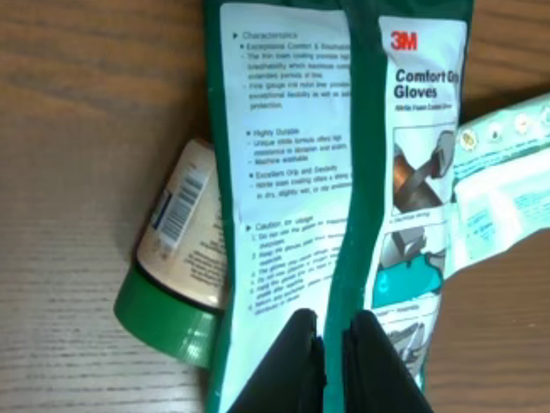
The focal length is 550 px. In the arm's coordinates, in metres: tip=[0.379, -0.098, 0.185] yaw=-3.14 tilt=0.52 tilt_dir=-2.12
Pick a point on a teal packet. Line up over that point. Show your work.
Teal packet: pixel (532, 178)
Going straight down, the gripper lands at: (239, 234)
Gap right in the picture ≈ 0.169 m
Gap up in the picture ≈ 0.014 m
Picture right, in the arm's axes = (cos(yaw), sin(yaw)) = (cos(-3.14), sin(-3.14)) = (-1.000, -0.002)
Picture up, in the arm's axes = (-sin(yaw), cos(yaw)) = (0.002, -1.000)
Move = gap right × picture right + gap up × picture up = 0.169 × (-1.000, -0.002) + 0.014 × (0.002, -1.000) = (-0.169, -0.014) m
New position = tip + move = (0.379, -0.098) + (-0.169, -0.014) = (0.210, -0.112) m
Length of the move = √((-0.169)² + (-0.014)²) = 0.170 m
Lined up before moving (within 0.02 m)? 0.170 ≥ 0.02, so no
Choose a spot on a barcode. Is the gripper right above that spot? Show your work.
Barcode: pixel (178, 214)
Going straight down, the gripper lands at: (239, 234)
Gap right in the picture ≈ -0.020 m
Gap up in the picture ≈ 0.004 m
Picture right, in the arm's axes = (cos(yaw), sin(yaw)) = (cos(-3.14), sin(-3.14)) = (-1.000, -0.002)
Picture up, in the arm's axes = (-sin(yaw), cos(yaw)) = (0.002, -1.000)
Move = gap right × picture right + gap up × picture up = -0.020 × (-1.000, -0.002) + 0.004 × (0.002, -1.000) = (0.020, -0.004) m
New position = tip + move = (0.379, -0.098) + (0.020, -0.004) = (0.399, -0.102) m
Length of the move = √(0.020² + (-0.004)²) = 0.02040 m
Lined up (within 0.02 m)? 0.02040 ≥ 0.02, so no
